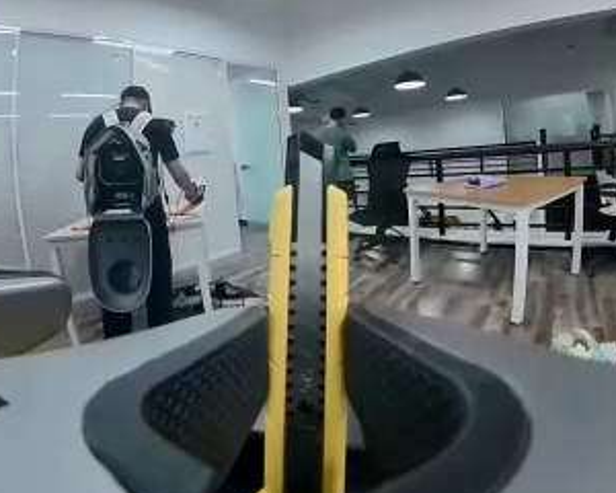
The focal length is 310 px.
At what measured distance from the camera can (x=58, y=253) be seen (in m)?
1.669

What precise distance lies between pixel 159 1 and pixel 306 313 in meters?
3.900

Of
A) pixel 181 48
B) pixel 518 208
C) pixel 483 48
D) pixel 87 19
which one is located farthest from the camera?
pixel 483 48

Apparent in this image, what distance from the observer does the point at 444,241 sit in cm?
333.7

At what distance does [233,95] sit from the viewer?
4.114 meters

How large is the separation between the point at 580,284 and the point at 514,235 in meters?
1.097

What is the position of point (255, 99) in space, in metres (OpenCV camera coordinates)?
(-0.791, -2.133, 4.167)

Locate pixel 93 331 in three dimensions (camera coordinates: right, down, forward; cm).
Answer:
(-155.9, 70.5, 210.0)

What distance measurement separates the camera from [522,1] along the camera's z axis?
196.1 cm

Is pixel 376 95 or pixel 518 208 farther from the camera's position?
pixel 376 95

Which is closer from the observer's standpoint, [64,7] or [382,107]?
[64,7]

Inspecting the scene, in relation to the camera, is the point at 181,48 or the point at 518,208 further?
the point at 181,48

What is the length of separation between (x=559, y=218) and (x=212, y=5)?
4.639 metres

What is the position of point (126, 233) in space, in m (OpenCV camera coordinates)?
(-0.940, -0.031, 1.500)

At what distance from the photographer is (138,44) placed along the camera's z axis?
2.464 metres

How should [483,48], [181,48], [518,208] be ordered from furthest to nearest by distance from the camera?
[483,48], [181,48], [518,208]

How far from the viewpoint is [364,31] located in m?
3.076

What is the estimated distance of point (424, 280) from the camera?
2521mm

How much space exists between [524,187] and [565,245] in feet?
3.742

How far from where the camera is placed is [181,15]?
8.917 ft

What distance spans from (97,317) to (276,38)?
4.093 metres

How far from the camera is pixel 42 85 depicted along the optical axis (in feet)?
6.363

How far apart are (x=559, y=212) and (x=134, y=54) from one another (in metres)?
4.584
